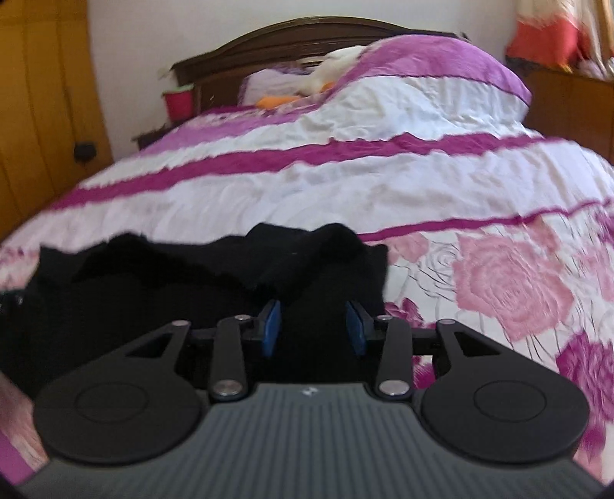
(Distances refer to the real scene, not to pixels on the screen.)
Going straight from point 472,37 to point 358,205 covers 87.6 in.
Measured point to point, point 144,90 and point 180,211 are 91.1 in apart.
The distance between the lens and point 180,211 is 14.9 in.
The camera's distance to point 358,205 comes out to 12.5 in.
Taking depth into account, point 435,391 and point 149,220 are 16.6 in apart.
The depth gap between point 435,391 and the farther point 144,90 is 72.9 in.
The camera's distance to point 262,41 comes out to 65.8 in.
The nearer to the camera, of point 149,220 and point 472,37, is point 149,220.
